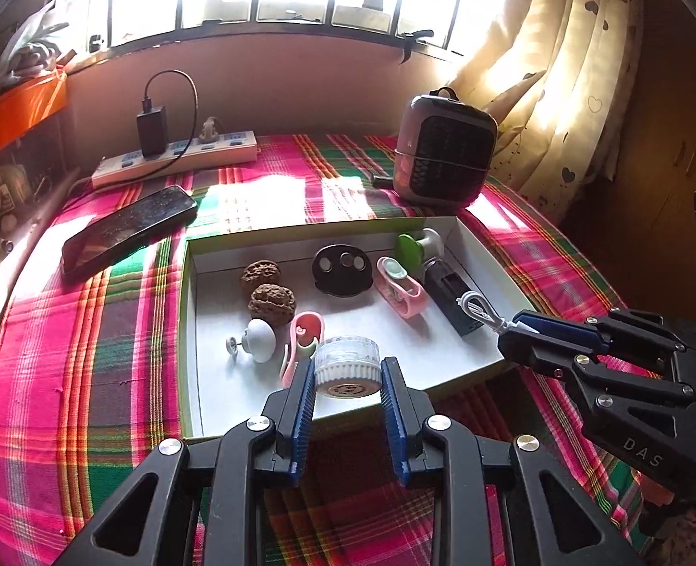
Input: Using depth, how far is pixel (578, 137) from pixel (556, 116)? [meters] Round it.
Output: 0.14 m
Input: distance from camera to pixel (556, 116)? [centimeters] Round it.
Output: 54 cm
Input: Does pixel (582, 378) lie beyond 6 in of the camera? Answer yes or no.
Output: no
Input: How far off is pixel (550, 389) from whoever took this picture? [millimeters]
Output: 186 mm
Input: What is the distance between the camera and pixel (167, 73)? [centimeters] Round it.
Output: 34 cm
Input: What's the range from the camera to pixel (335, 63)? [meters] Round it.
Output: 0.44 m
